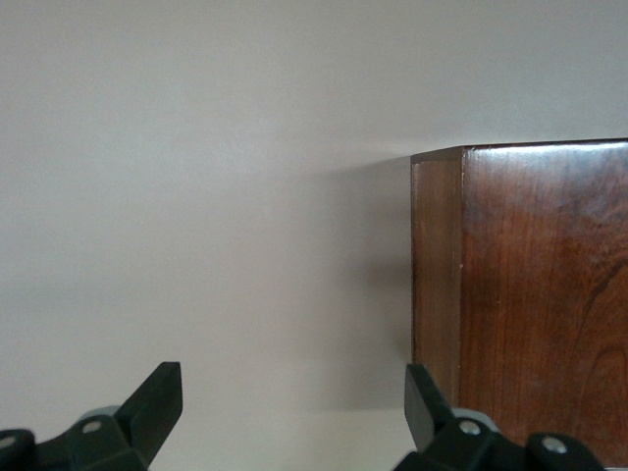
What's the forward offset of the box at (x=541, y=293) from the fingertips along the tool axis (mm)? Leave out the unit. 207
how much to nudge the hand left or right for the box at (x=541, y=293)
I need it in mm. Leave out the unit. Use signs: + is left. -230
